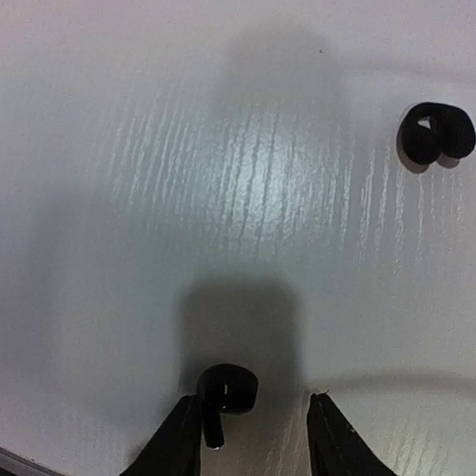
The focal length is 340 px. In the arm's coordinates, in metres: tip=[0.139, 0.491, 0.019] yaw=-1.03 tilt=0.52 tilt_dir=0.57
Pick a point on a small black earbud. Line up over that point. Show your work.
Small black earbud: at (227, 386)
Spot straight below the gripper: (254, 408)
Error right in the image ≈ -0.008 m
Error up in the image ≈ 0.008 m
Image right, in the arm's axes = (cos(yaw), sin(yaw)) = (cos(-1.03), sin(-1.03)) = (0.515, -0.857)
Image up, in the arm's axes = (-sin(yaw), cos(yaw)) = (0.857, 0.515)
Move = error right × image right + error up × image up = -0.008 × (0.515, -0.857) + 0.008 × (0.857, 0.515) = (0.003, 0.011) m
Target = tip + move = (0.139, 0.491) + (0.003, 0.011) = (0.142, 0.502) m
Distance to move = √(0.003² + 0.011²) = 0.011 m
Lined up already (within 0.02 m)? 0.011 < 0.02, so yes
